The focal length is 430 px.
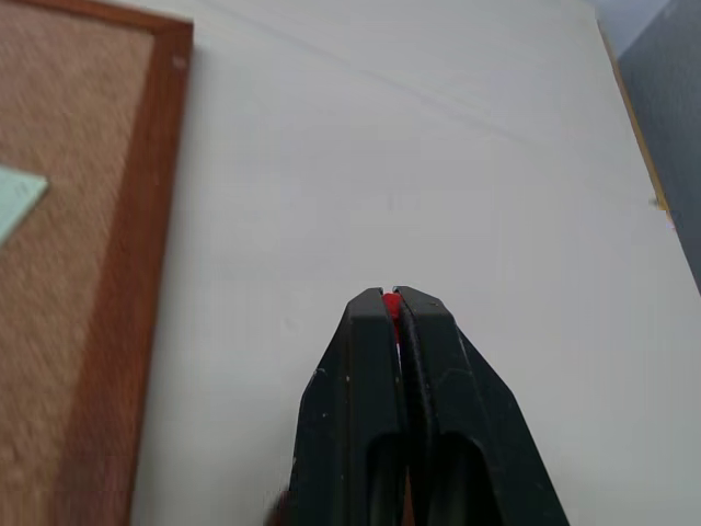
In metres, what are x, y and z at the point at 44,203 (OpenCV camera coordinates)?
(-0.108, -0.022, 0.153)

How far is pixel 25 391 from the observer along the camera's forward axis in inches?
4.72

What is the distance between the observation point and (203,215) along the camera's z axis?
0.181 m

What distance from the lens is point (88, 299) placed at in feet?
0.455

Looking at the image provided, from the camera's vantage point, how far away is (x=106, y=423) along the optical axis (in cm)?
12.0

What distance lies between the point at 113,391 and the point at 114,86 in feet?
0.470

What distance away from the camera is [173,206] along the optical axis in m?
0.179

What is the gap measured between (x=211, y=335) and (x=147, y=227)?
1.85 inches

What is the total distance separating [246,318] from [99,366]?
0.164 feet

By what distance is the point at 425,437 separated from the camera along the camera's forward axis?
0.061 m

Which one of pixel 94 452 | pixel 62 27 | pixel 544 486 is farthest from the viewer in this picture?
pixel 62 27

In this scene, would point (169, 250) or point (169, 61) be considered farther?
point (169, 61)

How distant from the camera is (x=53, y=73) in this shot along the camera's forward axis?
7.41 inches

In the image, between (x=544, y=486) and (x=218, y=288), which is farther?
(x=218, y=288)

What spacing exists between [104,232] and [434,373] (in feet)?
0.446

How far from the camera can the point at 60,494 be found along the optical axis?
11.0cm

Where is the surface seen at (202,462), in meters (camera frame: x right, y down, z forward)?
(-0.043, 0.060, 0.128)
